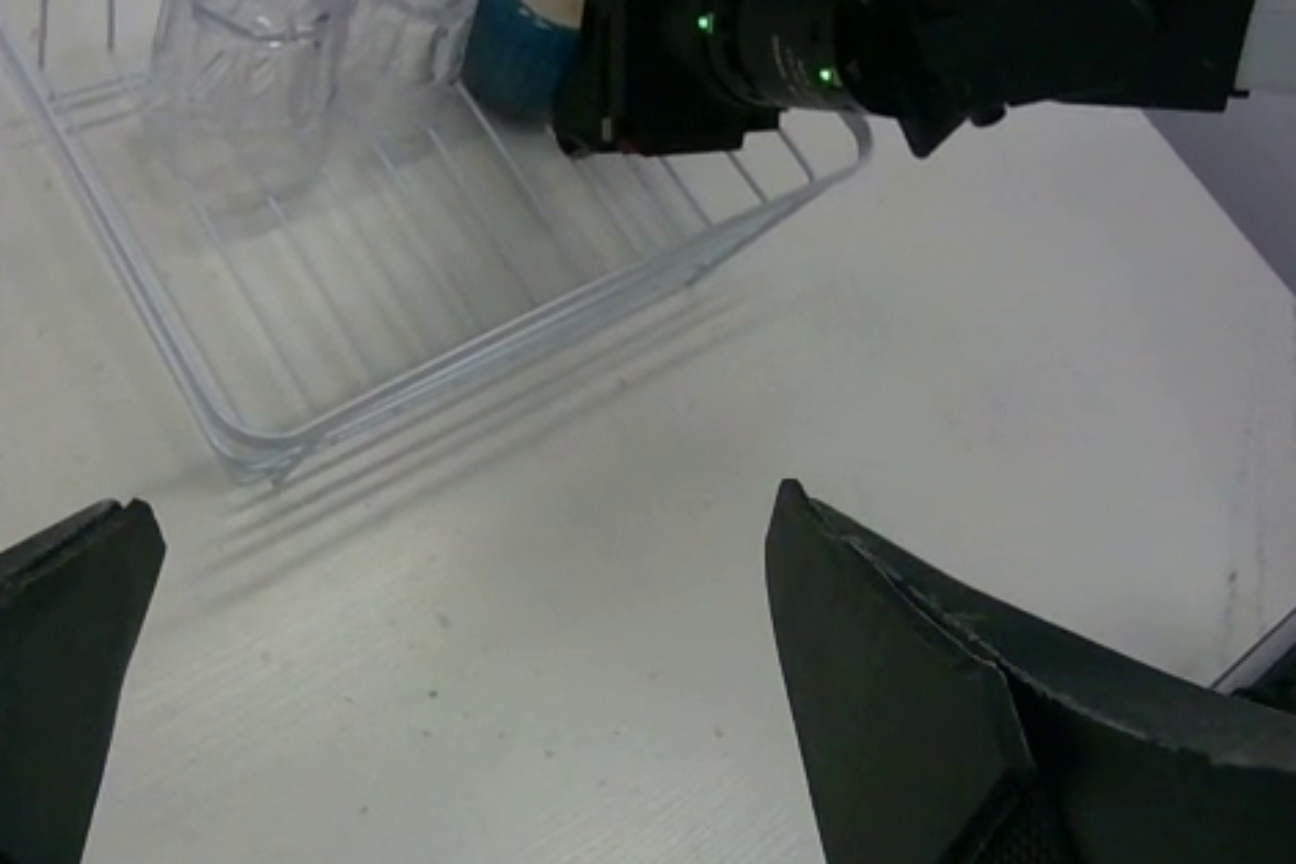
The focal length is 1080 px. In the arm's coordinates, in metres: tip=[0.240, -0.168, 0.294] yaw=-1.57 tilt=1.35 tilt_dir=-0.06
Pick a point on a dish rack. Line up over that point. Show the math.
Dish rack: at (320, 315)
Where the gripper would land: (270, 827)
Error right in the picture ≈ 0.000 m
Error up in the picture ≈ 0.211 m
Picture right, in the arm's axes = (cos(yaw), sin(yaw)) = (cos(-1.57), sin(-1.57)) = (0.001, -1.000)
Picture up, in the arm's axes = (-sin(yaw), cos(yaw)) = (1.000, 0.001)
Move = error right × picture right + error up × picture up = 0.000 × (0.001, -1.000) + 0.211 × (1.000, 0.001) = (0.211, 0.000) m
Goal = tip + move = (0.240, -0.168) + (0.211, 0.000) = (0.451, -0.168) m
Distance to move = √(0.211² + 0.000²) = 0.211 m
Lined up before the move (within 0.02 m)? 0.211 ≥ 0.02, so no
